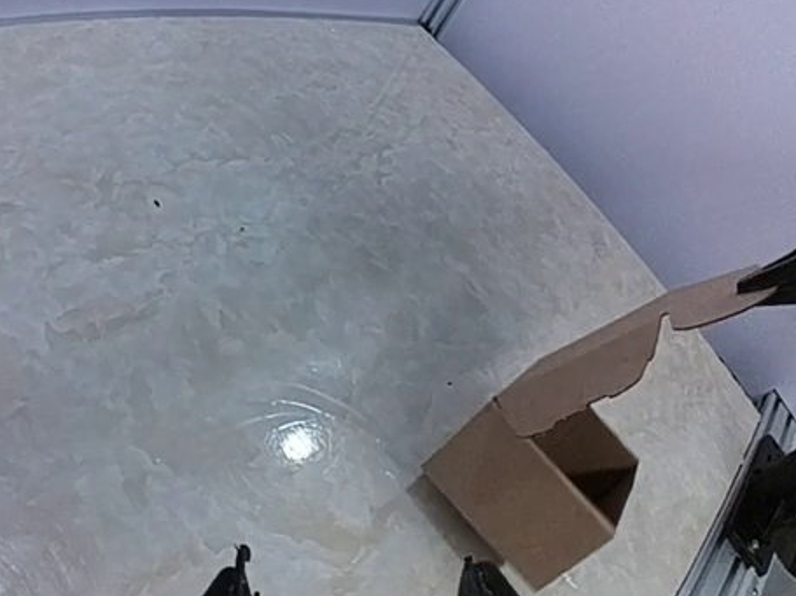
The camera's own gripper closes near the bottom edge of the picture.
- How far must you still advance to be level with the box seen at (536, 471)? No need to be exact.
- About 17 cm
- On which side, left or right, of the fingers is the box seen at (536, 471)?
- Right
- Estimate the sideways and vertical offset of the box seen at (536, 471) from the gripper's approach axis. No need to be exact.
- 10 cm to the right; 14 cm down
